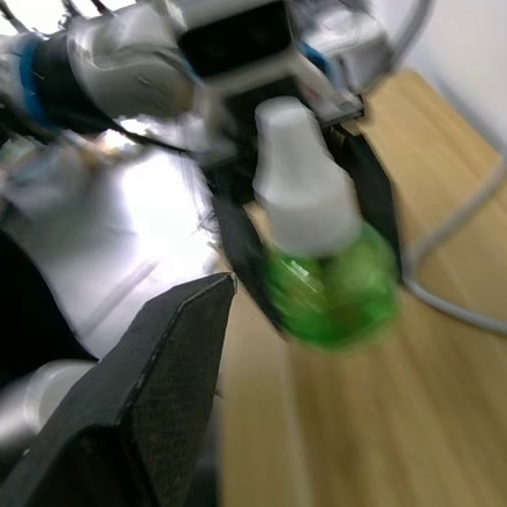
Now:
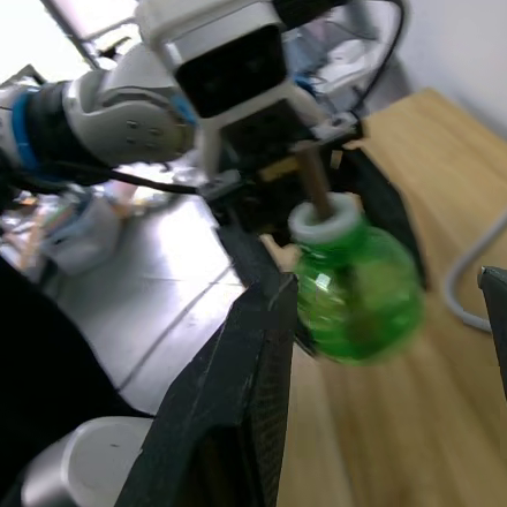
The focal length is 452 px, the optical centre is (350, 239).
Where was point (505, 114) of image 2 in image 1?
[482, 106]
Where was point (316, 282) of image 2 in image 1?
moved
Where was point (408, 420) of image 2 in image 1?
[362, 385]
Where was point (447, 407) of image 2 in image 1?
[398, 376]
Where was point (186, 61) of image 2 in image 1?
moved
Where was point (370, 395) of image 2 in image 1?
[329, 361]
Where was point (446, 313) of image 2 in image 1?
[406, 292]
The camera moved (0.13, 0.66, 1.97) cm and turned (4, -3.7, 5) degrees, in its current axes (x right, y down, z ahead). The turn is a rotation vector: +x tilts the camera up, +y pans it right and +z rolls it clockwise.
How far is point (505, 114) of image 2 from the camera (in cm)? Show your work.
In image 1: (482, 106)
Lens distortion: small
With the camera's turn undone = (482, 106) rotated by (-4, 3.7, -5) degrees = (501, 125)
Shift in y = 125 - 114 = 11 px
Pixels from centre = 125 - 239 = -114 px
Depth = (focal length * move down - pixels from centre * move ahead) / shift = (452 * 0.66 - (-114) * 1.97) / 11 = (298.32 - (-224.58)) / 11 = 522.9 / 11 = 47.5 cm
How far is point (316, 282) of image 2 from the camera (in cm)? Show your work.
In image 1: it moved, so can't triangulate
Estimated depth ~ 13.9 cm
